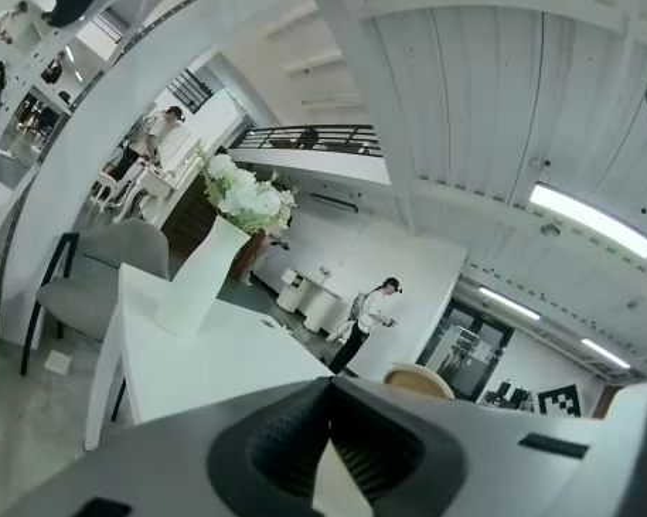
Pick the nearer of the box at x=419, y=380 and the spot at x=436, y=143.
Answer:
the box at x=419, y=380
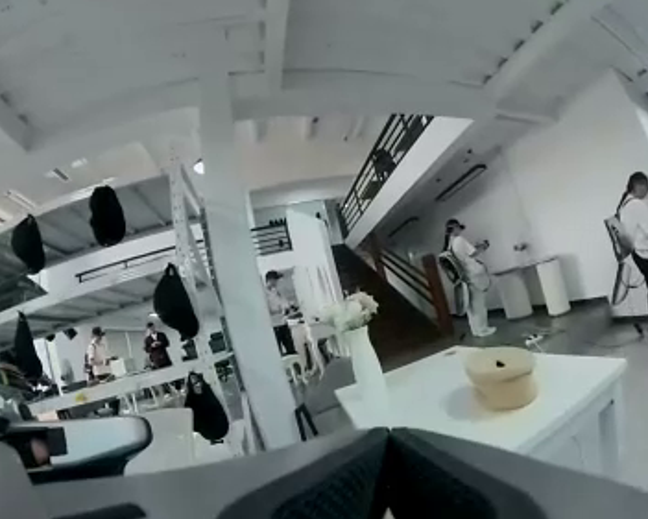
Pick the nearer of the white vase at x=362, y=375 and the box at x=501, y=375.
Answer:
the box
